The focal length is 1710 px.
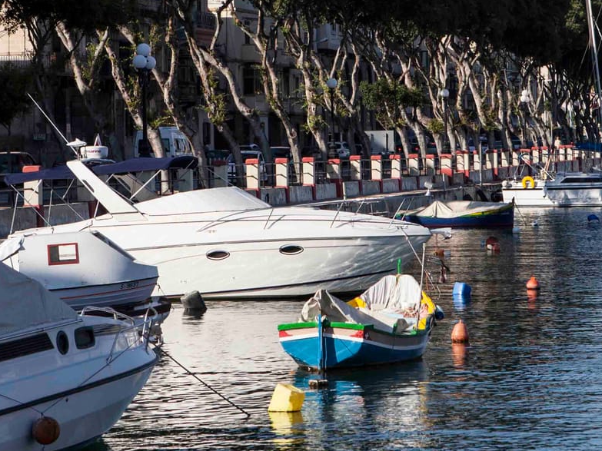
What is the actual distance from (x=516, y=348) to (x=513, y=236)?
105ft

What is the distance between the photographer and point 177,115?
65.3 m

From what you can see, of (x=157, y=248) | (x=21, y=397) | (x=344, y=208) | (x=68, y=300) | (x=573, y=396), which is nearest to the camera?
(x=21, y=397)

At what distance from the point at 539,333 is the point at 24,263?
1050 cm

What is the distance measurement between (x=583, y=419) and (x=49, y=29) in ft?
114

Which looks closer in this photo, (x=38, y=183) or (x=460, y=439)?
(x=460, y=439)

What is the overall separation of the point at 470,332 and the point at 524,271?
14.3 meters

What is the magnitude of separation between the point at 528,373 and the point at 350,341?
320cm

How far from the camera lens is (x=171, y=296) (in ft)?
134

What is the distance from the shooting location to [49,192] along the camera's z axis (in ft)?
171

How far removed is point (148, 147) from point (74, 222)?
75.5 feet

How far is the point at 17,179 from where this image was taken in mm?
40762

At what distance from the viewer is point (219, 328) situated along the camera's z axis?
1453 inches

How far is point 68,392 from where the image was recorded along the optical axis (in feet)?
73.7

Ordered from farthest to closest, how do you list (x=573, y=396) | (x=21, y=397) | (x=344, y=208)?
(x=344, y=208), (x=573, y=396), (x=21, y=397)

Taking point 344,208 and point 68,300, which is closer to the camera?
point 68,300

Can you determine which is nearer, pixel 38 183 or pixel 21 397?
pixel 21 397

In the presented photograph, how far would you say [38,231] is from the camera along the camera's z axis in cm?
3485

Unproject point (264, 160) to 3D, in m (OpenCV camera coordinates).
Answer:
(-1.59, -2.85, 75.35)

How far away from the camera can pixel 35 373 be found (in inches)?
875

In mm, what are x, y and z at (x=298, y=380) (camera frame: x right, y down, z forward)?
(-30, 2619, 29138)

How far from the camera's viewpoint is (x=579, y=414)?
25.5 m

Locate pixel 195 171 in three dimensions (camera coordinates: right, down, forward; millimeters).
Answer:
(-3977, -2047, 64943)
